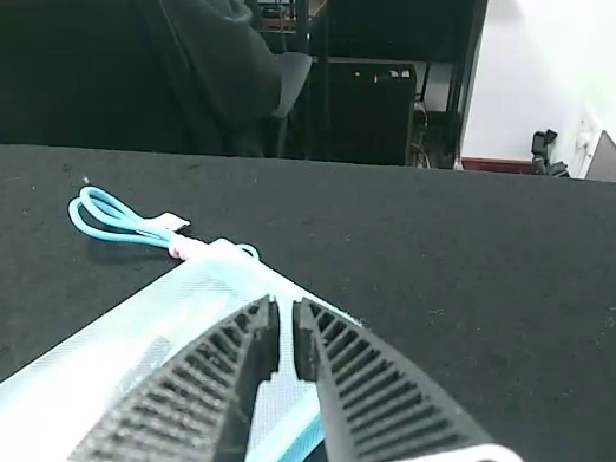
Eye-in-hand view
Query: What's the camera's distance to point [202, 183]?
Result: ~16.1 inches
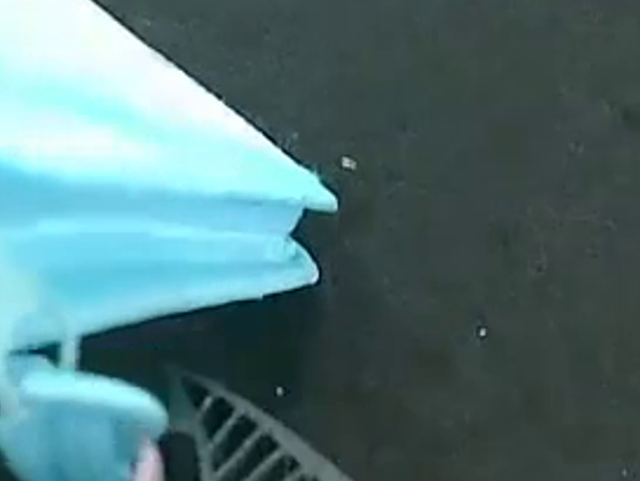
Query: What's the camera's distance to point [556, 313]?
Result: ~10.6 inches
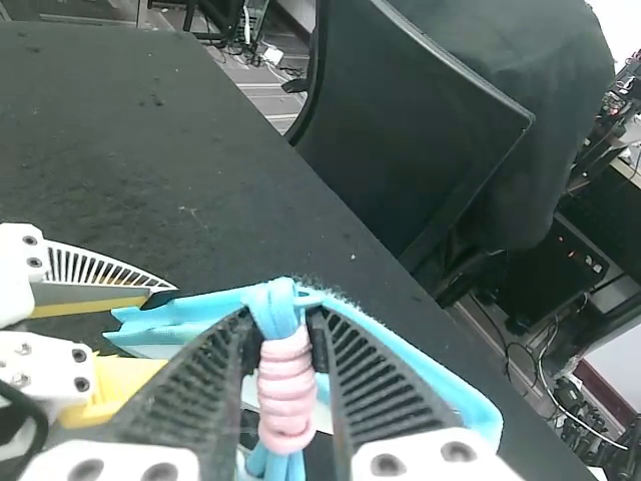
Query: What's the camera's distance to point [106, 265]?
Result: ~7.7 inches
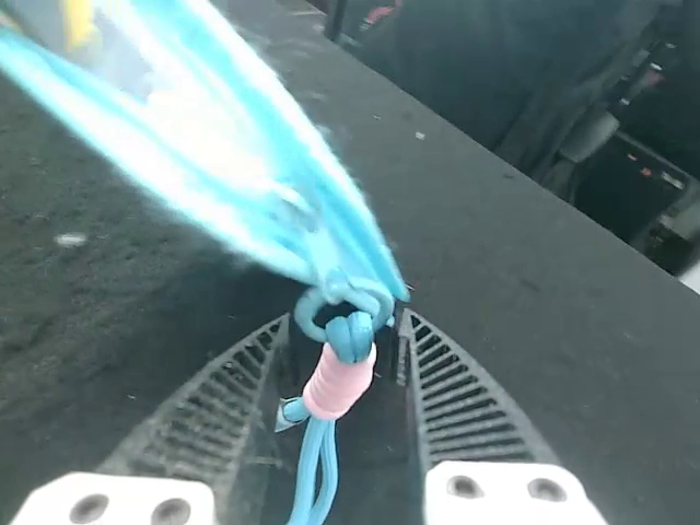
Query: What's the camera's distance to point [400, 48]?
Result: ~25.7 inches
